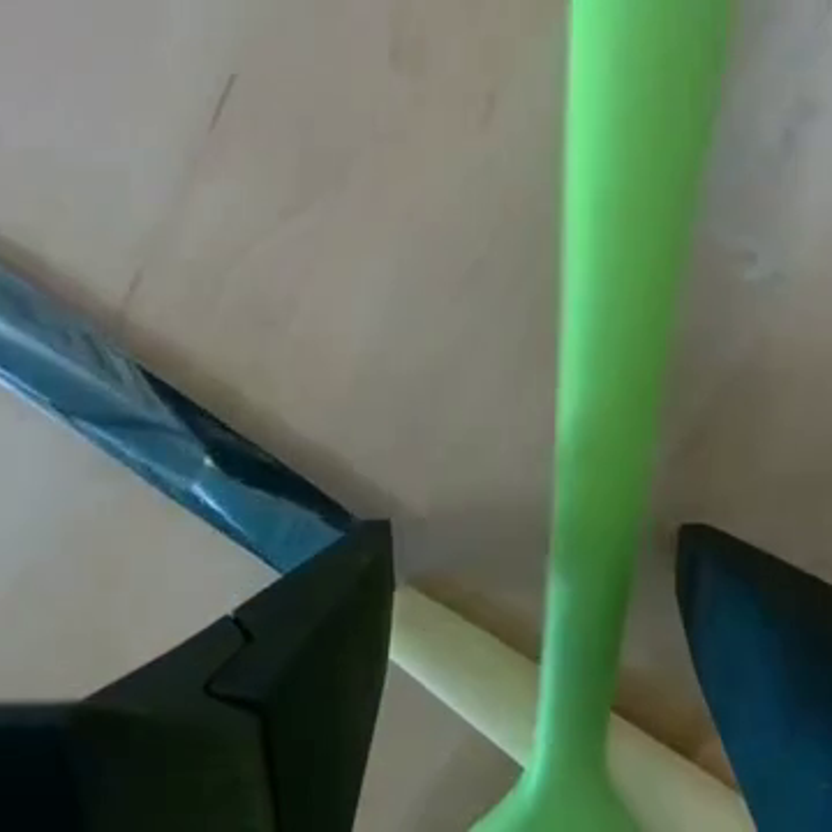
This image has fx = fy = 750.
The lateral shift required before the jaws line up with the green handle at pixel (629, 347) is 1.1 cm right.
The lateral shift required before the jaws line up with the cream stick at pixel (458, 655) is 1.2 cm left.
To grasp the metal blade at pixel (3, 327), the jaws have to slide left.
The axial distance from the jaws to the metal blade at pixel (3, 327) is 0.6 cm.
